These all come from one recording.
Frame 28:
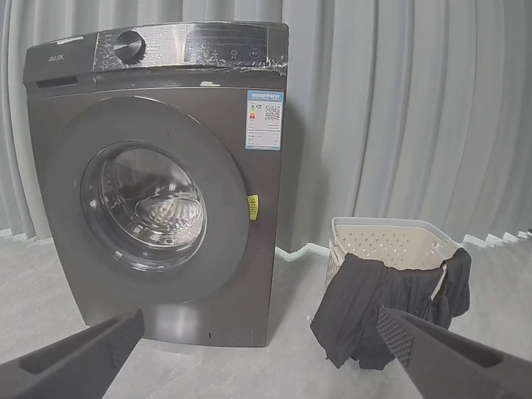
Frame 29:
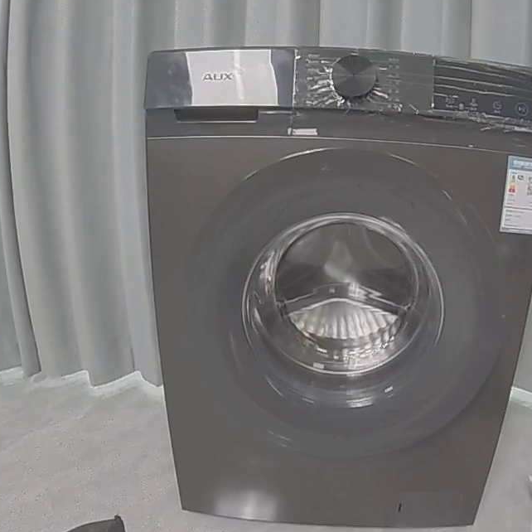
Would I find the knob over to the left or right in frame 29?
right
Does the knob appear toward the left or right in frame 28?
left
